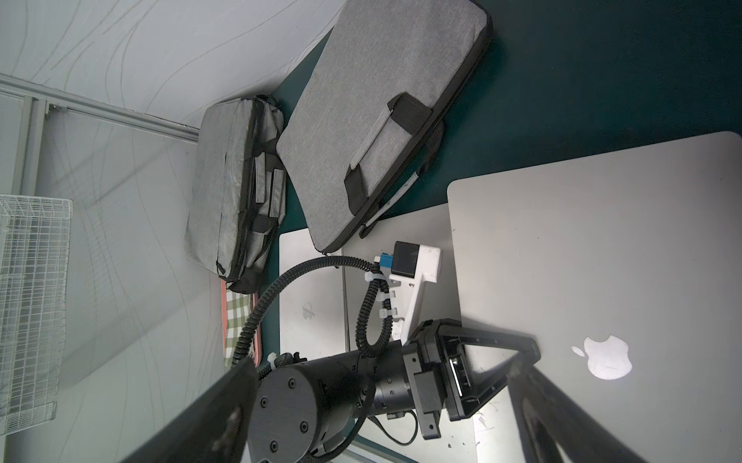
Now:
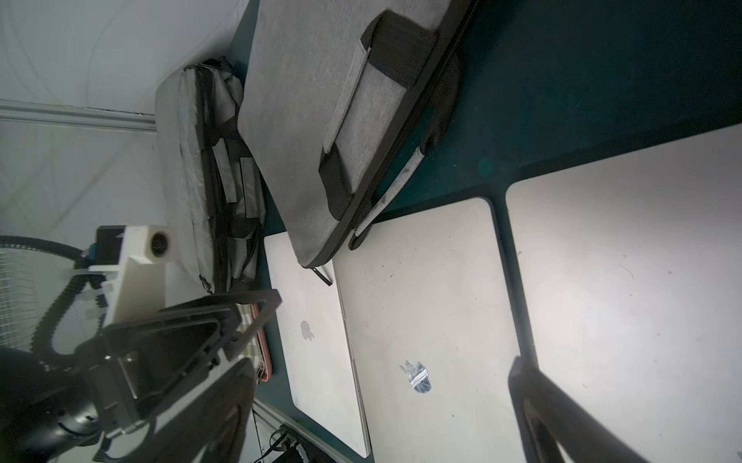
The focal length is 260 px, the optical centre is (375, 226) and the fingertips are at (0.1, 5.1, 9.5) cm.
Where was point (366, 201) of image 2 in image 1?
[376, 204]
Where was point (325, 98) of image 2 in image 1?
[356, 135]
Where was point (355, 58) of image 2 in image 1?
[382, 114]
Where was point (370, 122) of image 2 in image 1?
[387, 152]
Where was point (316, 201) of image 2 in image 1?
[338, 202]
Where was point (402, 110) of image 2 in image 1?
[408, 147]
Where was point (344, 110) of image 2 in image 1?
[369, 143]
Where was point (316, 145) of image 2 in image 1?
[344, 164]
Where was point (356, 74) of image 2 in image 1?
[381, 123]
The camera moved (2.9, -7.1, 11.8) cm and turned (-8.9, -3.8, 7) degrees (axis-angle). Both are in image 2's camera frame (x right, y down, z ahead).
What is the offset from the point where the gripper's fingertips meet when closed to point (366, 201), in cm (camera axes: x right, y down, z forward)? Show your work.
Same point in image 1: (376, 204)
Lens distortion: small
Without the rotation = (376, 204) rotated by (8.9, 3.8, -7) degrees = (388, 161)
Disparity in y = 161 − 201 = -40 px
Pixels from centre = 161 − 226 = -65 px
Depth = (focal length × move down − pixels from centre × move ahead) ÷ disparity = (260 × (-7.1) − (-65) × 11.8) ÷ (-40) = (-1846 − (-767)) ÷ (-40) = -1079 ÷ (-40) = 27.0 cm
Right of the camera = (x − centre x) × depth ÷ focal length = (366 − 375) × 27.0 ÷ 260 = -0.9 cm
Down from the camera = (y − centre y) × depth ÷ focal length = (201 − 226) × 27.0 ÷ 260 = -2.6 cm
Offset = (right, down, depth) − fingertips = (-0.9, -2.6, 27.0) − (0.1, 5.1, 9.5) = (-1.0, -7.7, 17.5) cm
If I closed now, would that point be between the fingertips? no
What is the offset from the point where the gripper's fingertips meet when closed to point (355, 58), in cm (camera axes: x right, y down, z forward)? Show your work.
Same point in image 1: (382, 114)
Lens distortion: small
Without the rotation = (382, 114) rotated by (8.9, 3.8, -7) degrees = (383, 61)
Disparity in x = 383 − 355 = 28 px
Pixels from centre = 383 − 375 = 8 px
Depth = (focal length × move right − pixels from centre × move ahead) ÷ disparity = (260 × 2.9 − 8 × 11.8) ÷ 28 = (754 − 94.4) ÷ 28 = 659.6 ÷ 28 = 23.6 cm
Right of the camera ≈ -1.9 cm
Down from the camera ≈ -14.3 cm
Offset = (right, down, depth) − fingertips = (-1.9, -14.3, 23.6) − (0.1, 5.1, 9.5) = (-2.0, -19.4, 14.1) cm
If I closed now, would that point be between the fingertips? no
